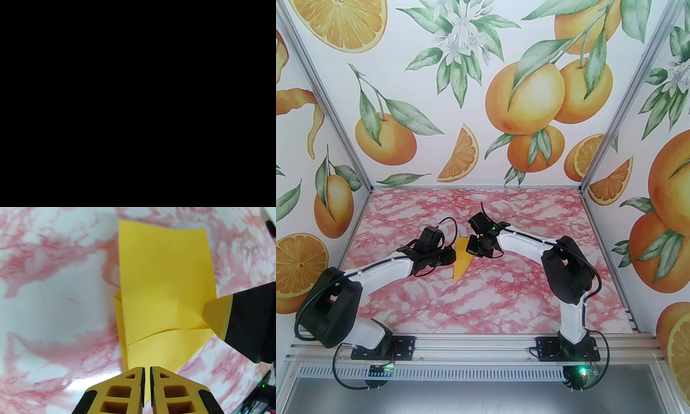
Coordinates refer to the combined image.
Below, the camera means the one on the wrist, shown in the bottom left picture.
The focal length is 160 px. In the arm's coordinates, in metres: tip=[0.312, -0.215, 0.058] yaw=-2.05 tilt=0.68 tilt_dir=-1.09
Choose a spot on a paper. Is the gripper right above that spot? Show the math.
Paper: at (165, 278)
Going straight down, the gripper lands at: (113, 347)
Offset right in the picture ≈ 0.052 m
Offset up in the picture ≈ 0.065 m
Picture right, in the arm's axes = (cos(yaw), sin(yaw)) = (cos(-2.05), sin(-2.05)) = (-0.461, -0.887)
Picture up, in the arm's axes = (-sin(yaw), cos(yaw)) = (0.887, -0.461)
Move = offset right · picture right + offset up · picture up = 0.052 · (-0.461, -0.887) + 0.065 · (0.887, -0.461) = (0.034, -0.076) m
Target = tip + move = (0.312, -0.215) + (0.034, -0.076) = (0.346, -0.291) m
Distance to move = √(0.034² + (-0.076)²) = 0.083 m
Lined up (within 0.02 m)? 0.083 ≥ 0.02, so no
